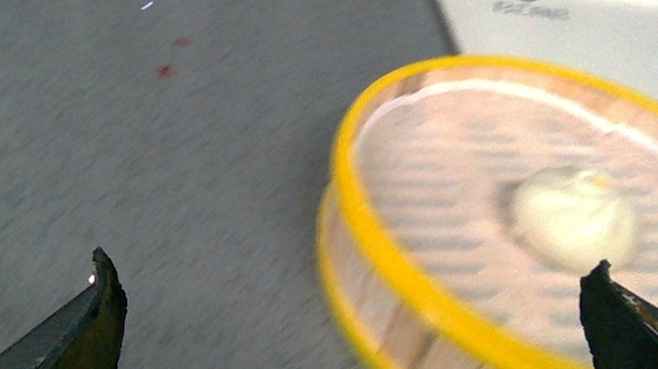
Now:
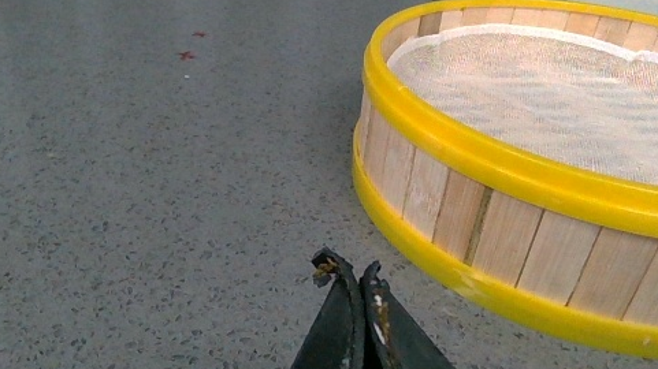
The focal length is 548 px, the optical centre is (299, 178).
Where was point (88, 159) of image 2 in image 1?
[56, 209]
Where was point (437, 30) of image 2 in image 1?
[417, 88]
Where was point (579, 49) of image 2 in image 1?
[560, 114]
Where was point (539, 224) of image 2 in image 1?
out of view
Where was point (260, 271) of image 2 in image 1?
[214, 363]
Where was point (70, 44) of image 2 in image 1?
[47, 47]
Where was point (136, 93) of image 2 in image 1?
[110, 121]
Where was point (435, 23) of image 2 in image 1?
[417, 82]
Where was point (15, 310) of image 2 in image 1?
out of view
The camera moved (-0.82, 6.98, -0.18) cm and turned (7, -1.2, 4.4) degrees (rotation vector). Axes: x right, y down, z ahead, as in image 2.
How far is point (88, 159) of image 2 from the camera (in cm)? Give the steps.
In image 1: (56, 209)
Lens distortion: small
With the camera's turn undone = (56, 209) rotated by (-7, 1.2, -4.4) degrees = (71, 295)
Shift in y = 295 - 159 = 136 px
Pixels from centre = 295 - 178 = 117 px
Depth = (focal length · move down - pixels from centre · move ahead) / shift = (548 · 6.98 - 117 · (-0.18)) / 136 = (3825.04 - (-21.06)) / 136 = 3846.1 / 136 = 28.3 cm
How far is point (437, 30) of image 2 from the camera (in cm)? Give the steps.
In image 1: (417, 88)
Lens distortion: small
With the camera's turn undone = (417, 88) rotated by (-7, 1.2, -4.4) degrees = (423, 146)
Shift in y = 146 - 30 = 116 px
Pixels from centre = 146 - 178 = -32 px
Depth = (focal length · move down - pixels from centre · move ahead) / shift = (548 · 6.98 - (-32) · (-0.18)) / 116 = (3825.04 - 5.76) / 116 = 3819.28 / 116 = 32.9 cm
